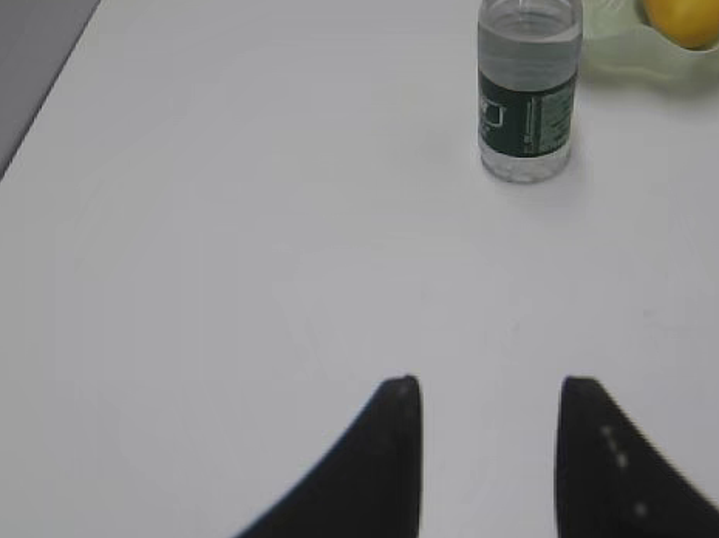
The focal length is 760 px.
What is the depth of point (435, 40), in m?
0.588
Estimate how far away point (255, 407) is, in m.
0.384
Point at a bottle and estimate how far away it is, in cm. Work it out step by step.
Position in the image: (529, 20)
Opposite edges: (478, 34), (580, 34)
Span in pixels = 580 - 478 = 102 px
Actual span ≈ 5.6 cm
Depth = focal length · actual span / span in pixels = 760 · 5.6 / 102 = 41.7 cm
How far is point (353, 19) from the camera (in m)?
0.610
